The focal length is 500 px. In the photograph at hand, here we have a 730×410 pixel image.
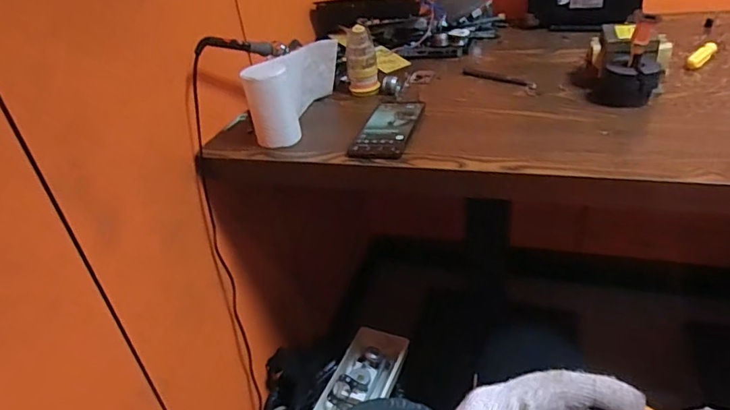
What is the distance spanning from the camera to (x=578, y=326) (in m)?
1.124

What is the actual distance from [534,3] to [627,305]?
66.7 centimetres

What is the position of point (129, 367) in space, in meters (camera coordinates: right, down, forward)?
(-0.303, 0.209, 0.648)

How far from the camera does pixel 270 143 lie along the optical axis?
678mm

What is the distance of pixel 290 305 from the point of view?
37.70 inches

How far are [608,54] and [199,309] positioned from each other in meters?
0.694

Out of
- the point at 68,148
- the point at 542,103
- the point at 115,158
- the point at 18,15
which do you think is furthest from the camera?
the point at 542,103

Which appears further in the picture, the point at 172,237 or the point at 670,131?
the point at 172,237

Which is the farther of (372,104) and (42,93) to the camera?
(372,104)

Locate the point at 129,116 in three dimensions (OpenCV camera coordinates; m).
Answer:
(-0.278, -0.104, 0.594)

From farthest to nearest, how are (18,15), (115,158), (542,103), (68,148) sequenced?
1. (542,103)
2. (115,158)
3. (68,148)
4. (18,15)

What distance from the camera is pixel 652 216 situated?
3.621 feet

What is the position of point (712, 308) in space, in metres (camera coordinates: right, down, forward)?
(0.705, 0.210, 1.023)

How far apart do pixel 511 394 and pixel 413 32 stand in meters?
0.842

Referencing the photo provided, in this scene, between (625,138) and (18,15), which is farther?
(625,138)

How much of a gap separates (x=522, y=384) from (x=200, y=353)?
624 millimetres

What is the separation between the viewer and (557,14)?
3.128 ft

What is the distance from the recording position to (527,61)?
2.787 ft

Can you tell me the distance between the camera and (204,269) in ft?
2.498

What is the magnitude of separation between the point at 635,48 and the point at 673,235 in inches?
23.64

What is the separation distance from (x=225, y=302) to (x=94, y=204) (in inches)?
12.30

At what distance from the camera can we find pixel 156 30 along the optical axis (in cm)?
61.7

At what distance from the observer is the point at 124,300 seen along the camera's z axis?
25.60 inches
